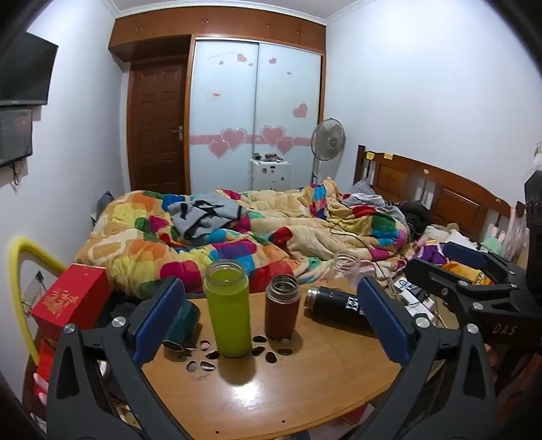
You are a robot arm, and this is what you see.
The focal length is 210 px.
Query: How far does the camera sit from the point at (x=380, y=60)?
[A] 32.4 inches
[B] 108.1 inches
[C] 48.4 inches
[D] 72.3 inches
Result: C
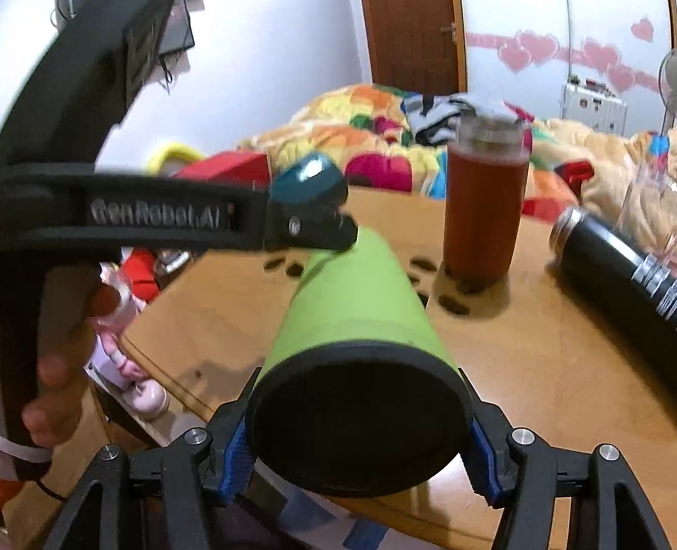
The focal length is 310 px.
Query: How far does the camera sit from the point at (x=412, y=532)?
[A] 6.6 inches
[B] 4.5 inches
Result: B
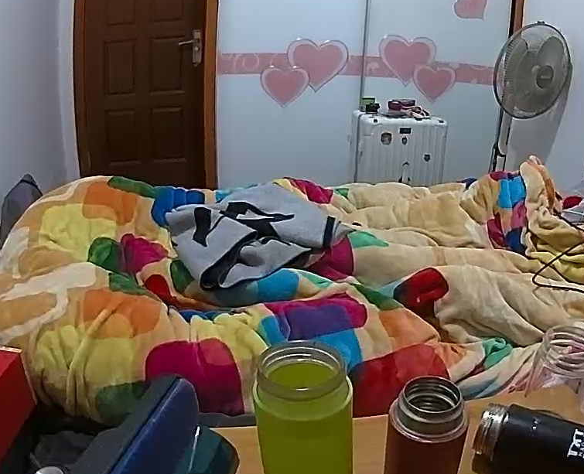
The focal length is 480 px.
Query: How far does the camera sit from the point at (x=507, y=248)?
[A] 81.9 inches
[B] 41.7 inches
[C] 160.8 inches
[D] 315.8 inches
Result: B
